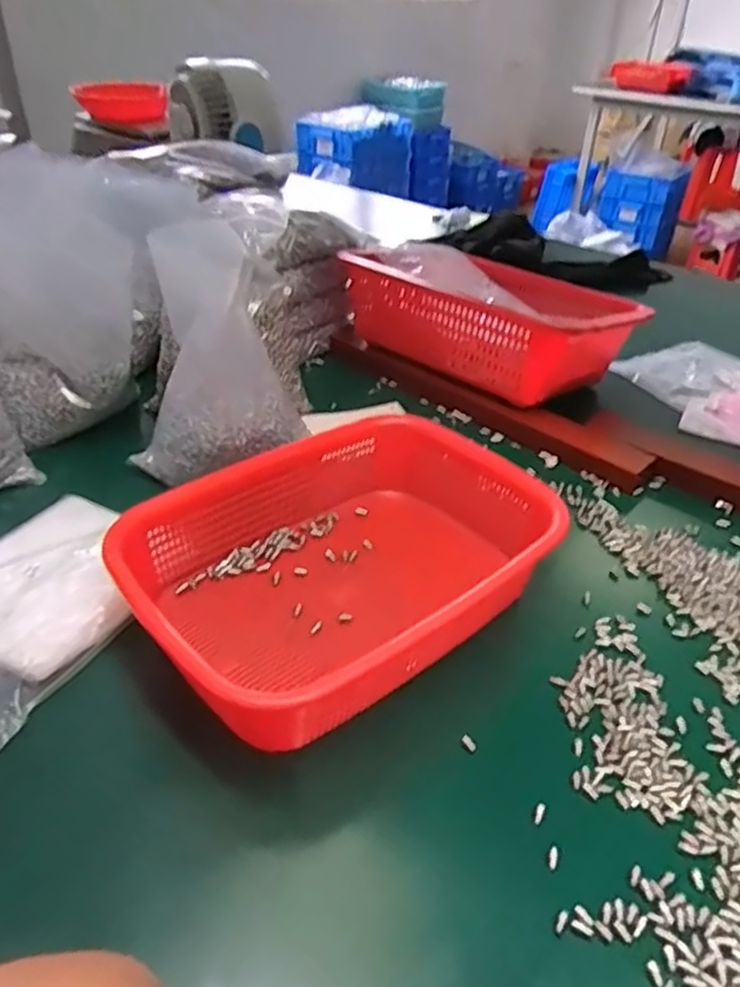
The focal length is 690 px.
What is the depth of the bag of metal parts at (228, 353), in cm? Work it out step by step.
Edge pixels: (199, 217), (199, 478)
Actual size ≈ 22.1 cm
Apparent size = 478 - 217 = 261 px
Distance = focal length · actual size / apparent size = 690 · 22.1 / 261 = 58.4 cm
